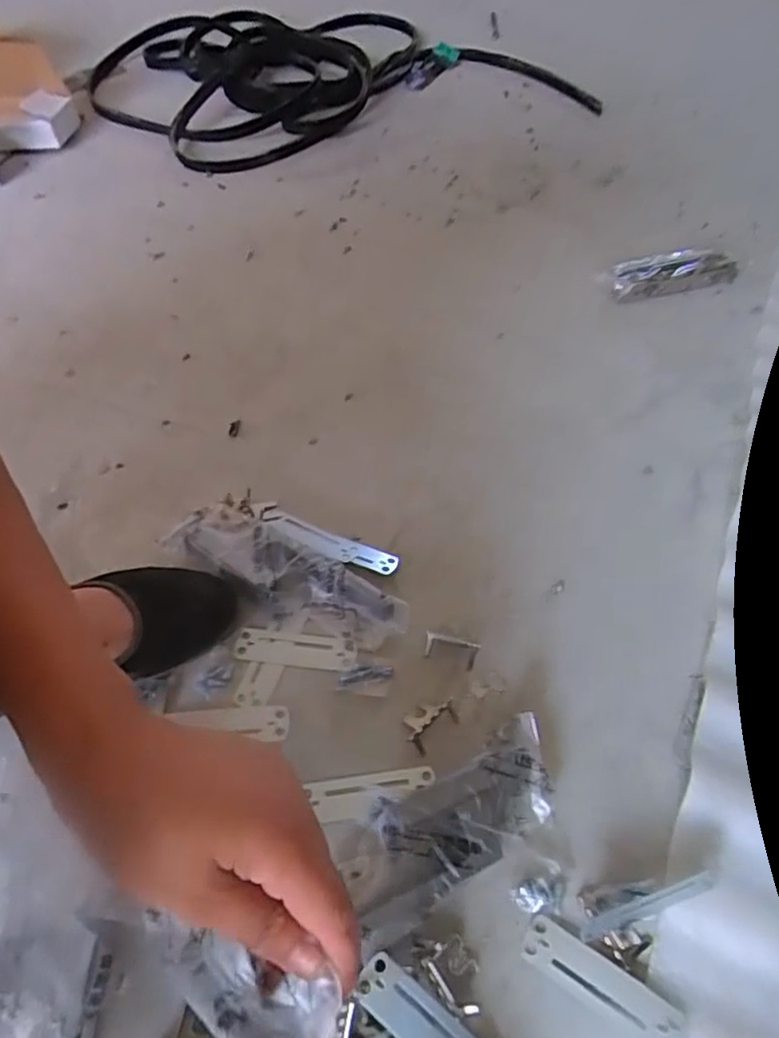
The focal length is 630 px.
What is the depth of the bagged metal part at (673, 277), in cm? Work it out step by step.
Endpoints: (610, 287), (736, 262)
Real size ≈ 15.5 cm
Size in pixels = √((736 − 610)² + (287 − 262)²) = 128 px
Distance = focal length × real size / size in pixels = 630 × 15.5 / 128 = 76.3 cm
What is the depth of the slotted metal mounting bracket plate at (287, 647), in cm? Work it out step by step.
Endpoints: (234, 644), (357, 656)
Real size ≈ 9.8 cm
Size in pixels = √((357 − 234)² + (656 − 644)²) = 124 px
Distance = focal length × real size / size in pixels = 630 × 9.8 / 124 = 49.8 cm
